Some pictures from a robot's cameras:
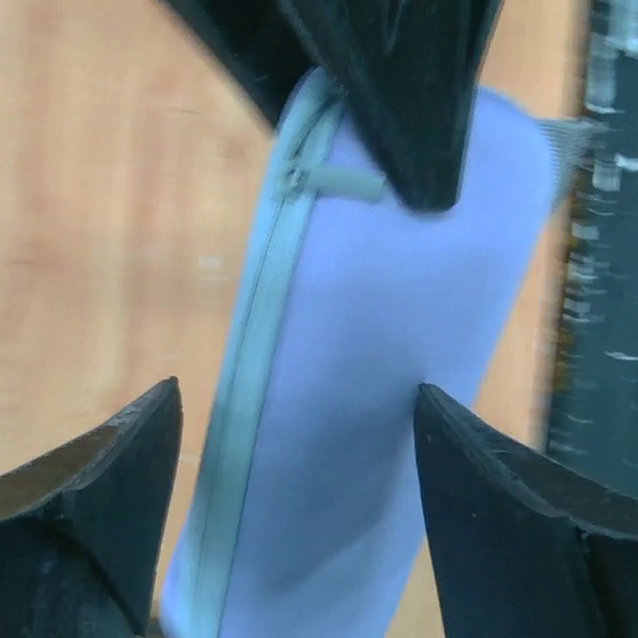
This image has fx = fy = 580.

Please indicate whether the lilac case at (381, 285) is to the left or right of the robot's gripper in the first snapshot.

right

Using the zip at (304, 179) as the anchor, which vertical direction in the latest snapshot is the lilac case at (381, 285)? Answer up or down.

down

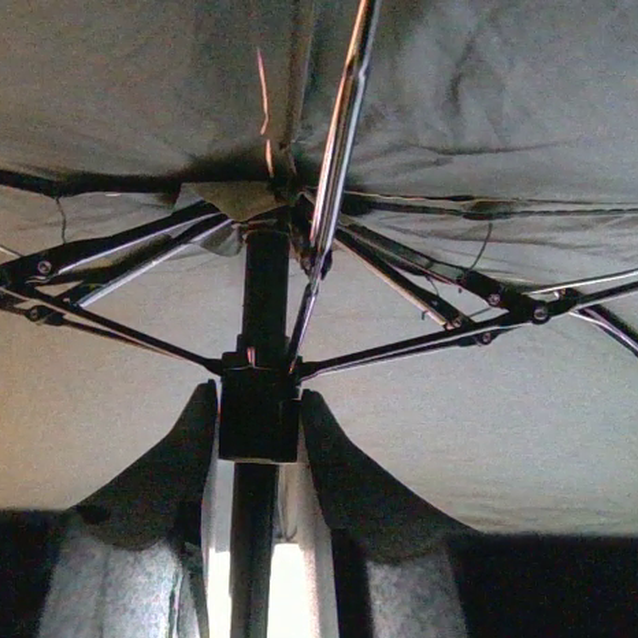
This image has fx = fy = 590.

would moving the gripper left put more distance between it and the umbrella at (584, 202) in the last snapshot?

yep

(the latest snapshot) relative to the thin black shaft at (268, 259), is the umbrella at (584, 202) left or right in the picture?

right

